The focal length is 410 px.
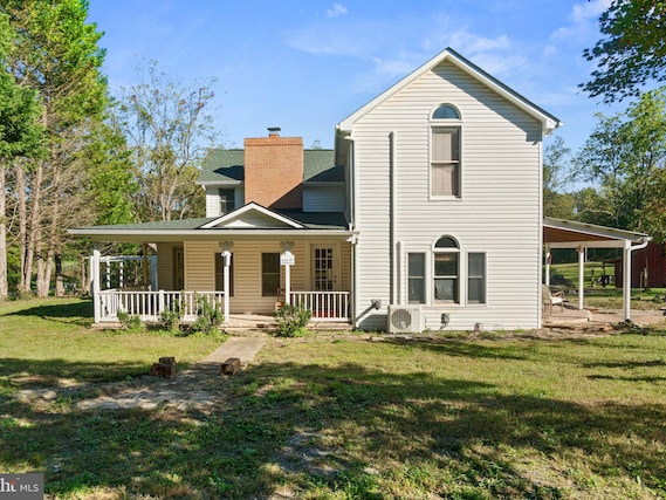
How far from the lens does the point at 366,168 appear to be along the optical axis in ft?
38.4

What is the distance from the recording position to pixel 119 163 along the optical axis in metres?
26.2

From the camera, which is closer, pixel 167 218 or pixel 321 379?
pixel 321 379

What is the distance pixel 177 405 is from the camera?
5.82m

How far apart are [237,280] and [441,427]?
10.4m

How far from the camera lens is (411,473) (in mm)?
3897

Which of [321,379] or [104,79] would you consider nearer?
[321,379]

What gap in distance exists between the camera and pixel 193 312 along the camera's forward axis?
12559mm

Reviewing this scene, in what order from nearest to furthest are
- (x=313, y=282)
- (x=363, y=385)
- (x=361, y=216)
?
(x=363, y=385) < (x=361, y=216) < (x=313, y=282)

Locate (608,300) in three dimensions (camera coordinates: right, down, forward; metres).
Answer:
(12.59, 2.30, 18.84)

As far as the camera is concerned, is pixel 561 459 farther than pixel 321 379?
No

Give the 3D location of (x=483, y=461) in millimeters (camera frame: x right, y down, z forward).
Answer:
(1502, 2105, 4107)

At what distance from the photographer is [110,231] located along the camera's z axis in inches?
453

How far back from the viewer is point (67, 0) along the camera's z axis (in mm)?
20836

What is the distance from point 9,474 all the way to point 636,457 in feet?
20.1

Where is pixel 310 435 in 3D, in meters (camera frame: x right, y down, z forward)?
(-0.26, 2.15, 4.82)

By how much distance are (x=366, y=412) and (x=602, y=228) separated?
1008 cm

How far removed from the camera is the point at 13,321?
14056mm

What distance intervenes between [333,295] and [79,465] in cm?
950

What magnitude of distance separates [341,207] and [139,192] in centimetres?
2197

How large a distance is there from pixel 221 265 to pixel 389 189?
6.43m

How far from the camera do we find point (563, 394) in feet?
20.3

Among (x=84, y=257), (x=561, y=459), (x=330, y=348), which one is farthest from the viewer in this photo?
(x=84, y=257)
